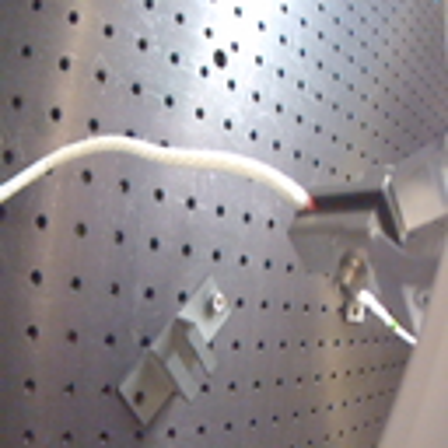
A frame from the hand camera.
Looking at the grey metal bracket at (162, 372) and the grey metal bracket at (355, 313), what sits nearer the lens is the grey metal bracket at (162, 372).
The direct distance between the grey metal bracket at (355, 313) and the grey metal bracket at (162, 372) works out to 21.9 cm.
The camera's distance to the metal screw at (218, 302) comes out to 26.6 cm.
